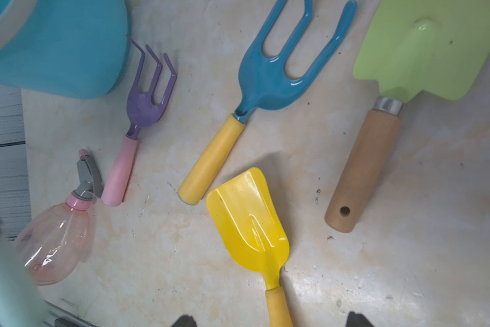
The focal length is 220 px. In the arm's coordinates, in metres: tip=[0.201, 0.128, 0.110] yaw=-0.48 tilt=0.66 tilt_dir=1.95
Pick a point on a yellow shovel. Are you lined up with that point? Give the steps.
Yellow shovel: pixel (250, 226)
Spot straight below the gripper: (335, 251)
Gap right in the picture ~ -0.075 m
Gap up in the picture ~ 0.012 m
Picture right, in the arm's axes = (cos(yaw), sin(yaw)) = (cos(-0.48), sin(-0.48)) = (0.887, -0.462)
Picture up, in the arm's axes = (-sin(yaw), cos(yaw)) = (0.462, 0.887)
Move = gap right * picture right + gap up * picture up = -0.075 * (0.887, -0.462) + 0.012 * (0.462, 0.887) = (-0.061, 0.045) m
Target = tip + move = (0.201, 0.128) + (-0.061, 0.045) = (0.140, 0.173) m
Length of the move = sqrt((-0.061)**2 + 0.045**2) = 0.076 m
Lined up (within 0.02 m)? 0.076 >= 0.02, so no
